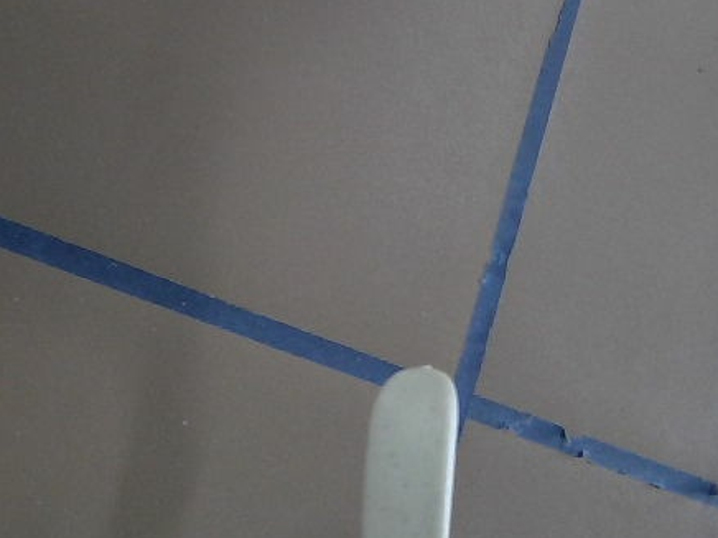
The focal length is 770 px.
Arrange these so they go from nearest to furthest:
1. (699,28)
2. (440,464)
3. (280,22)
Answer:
(440,464), (280,22), (699,28)

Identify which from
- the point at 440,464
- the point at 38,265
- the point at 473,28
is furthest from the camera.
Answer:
the point at 473,28

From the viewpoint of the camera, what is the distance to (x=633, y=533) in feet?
1.05

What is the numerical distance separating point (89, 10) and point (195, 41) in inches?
1.52

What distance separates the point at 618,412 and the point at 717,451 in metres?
0.05

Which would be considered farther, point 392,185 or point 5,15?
point 392,185

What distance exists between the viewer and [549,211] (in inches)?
12.85

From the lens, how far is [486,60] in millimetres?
325

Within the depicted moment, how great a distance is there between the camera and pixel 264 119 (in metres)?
0.29

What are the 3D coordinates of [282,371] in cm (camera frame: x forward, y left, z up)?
(28.1, 2.8, -3.8)

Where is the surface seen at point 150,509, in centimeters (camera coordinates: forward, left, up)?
(26.1, 7.1, -8.2)

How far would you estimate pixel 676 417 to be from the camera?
13.19 inches

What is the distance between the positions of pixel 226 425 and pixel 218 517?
0.104 ft

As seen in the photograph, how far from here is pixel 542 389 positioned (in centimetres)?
31.6

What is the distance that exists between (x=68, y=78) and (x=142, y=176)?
0.04 metres

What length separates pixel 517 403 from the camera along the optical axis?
311mm

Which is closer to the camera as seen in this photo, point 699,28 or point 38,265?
point 38,265

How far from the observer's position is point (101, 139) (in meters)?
0.27

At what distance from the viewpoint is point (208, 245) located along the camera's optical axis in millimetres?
278

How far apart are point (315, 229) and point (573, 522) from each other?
158 mm

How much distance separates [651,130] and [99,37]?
0.24 meters

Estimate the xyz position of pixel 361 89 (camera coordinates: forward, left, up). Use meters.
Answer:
(0.305, -0.001, 0.072)
